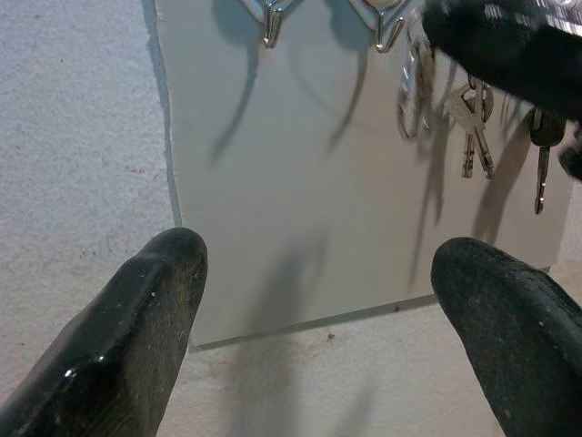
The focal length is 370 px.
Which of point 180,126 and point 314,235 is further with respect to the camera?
point 314,235

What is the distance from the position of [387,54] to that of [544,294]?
6.70 inches

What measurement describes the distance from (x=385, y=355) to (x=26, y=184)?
246mm

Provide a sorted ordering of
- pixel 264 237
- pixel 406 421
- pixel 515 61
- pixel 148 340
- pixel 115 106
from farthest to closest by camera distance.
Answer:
pixel 406 421, pixel 264 237, pixel 115 106, pixel 515 61, pixel 148 340

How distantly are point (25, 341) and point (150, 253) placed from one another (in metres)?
0.16

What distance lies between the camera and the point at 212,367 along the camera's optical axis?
22.7 cm

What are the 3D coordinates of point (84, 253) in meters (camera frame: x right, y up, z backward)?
(-0.106, -0.020, -0.185)

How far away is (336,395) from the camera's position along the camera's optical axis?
269 millimetres

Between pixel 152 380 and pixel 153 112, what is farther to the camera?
pixel 153 112

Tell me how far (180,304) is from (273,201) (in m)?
0.13

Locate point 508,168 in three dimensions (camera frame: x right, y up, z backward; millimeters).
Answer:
(148, 32, -259)

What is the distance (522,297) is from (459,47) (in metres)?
0.11

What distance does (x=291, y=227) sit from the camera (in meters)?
0.22

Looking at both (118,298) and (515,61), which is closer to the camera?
(118,298)

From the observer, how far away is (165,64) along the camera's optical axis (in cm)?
17.3

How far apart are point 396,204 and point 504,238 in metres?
0.10

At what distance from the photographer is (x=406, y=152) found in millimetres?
227

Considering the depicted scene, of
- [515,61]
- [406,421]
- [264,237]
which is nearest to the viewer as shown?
[515,61]

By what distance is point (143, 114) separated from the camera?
176 millimetres

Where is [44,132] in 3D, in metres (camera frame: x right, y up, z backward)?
(-0.112, 0.037, -0.166)

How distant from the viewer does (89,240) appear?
0.18m

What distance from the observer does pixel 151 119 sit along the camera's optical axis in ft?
0.58

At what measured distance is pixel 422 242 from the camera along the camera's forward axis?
0.828 ft
